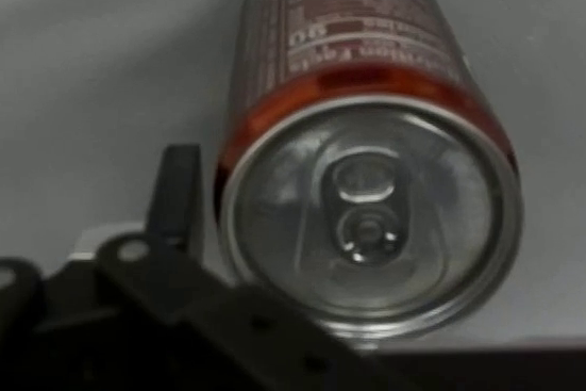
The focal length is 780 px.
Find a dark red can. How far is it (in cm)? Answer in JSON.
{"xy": [367, 192], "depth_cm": 13.3}
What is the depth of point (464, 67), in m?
0.151
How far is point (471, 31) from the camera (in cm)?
23.2
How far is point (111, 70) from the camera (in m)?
0.242
